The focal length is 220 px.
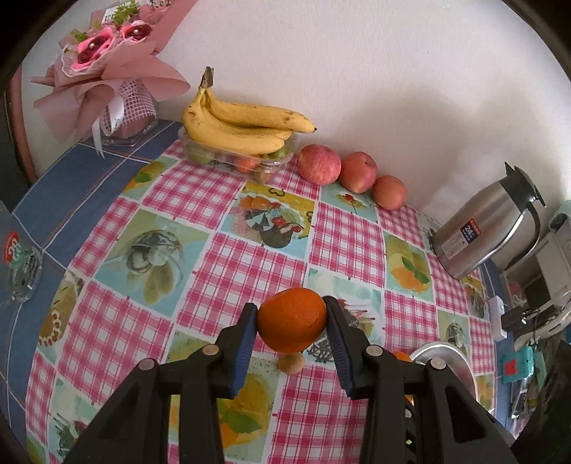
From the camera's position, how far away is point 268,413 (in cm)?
17.1

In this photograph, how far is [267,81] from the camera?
0.31 metres

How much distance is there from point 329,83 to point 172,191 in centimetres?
32.0

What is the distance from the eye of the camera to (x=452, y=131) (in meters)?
0.30

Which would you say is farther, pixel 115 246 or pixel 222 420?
pixel 115 246

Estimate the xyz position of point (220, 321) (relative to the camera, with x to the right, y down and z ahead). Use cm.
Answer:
(-7.2, 7.3, 21.0)

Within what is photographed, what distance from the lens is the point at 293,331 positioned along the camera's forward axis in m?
0.10

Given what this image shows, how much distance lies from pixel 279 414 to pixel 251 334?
0.464ft

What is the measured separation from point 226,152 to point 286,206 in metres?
0.12

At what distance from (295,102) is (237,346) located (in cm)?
40.8

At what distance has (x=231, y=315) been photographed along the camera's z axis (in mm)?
218

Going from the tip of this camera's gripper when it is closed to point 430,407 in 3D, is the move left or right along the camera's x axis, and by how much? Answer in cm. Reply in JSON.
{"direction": "right", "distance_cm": 4.7}

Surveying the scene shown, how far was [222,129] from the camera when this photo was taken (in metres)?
0.29

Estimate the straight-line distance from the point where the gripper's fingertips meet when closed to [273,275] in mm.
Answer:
130

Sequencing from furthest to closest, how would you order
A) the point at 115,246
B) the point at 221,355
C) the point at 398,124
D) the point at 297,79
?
1. the point at 398,124
2. the point at 297,79
3. the point at 115,246
4. the point at 221,355

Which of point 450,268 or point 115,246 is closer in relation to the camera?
point 115,246

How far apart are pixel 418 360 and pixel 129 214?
0.44 m

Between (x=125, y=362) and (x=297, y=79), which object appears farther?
(x=297, y=79)

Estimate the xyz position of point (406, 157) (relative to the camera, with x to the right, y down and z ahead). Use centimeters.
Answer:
(24.4, -19.4, 37.9)

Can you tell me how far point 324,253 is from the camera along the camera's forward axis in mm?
299

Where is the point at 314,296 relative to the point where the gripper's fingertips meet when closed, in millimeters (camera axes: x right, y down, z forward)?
(14, -10, -15)

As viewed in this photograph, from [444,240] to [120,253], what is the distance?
1.839 ft

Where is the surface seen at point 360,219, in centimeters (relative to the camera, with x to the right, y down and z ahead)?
(12.3, -5.4, 36.4)

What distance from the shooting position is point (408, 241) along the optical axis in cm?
38.2

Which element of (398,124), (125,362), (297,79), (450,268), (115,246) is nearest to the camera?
(125,362)

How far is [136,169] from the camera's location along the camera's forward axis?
281 millimetres

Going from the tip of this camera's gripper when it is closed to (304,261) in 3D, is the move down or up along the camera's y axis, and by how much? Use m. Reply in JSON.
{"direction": "up", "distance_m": 0.021}
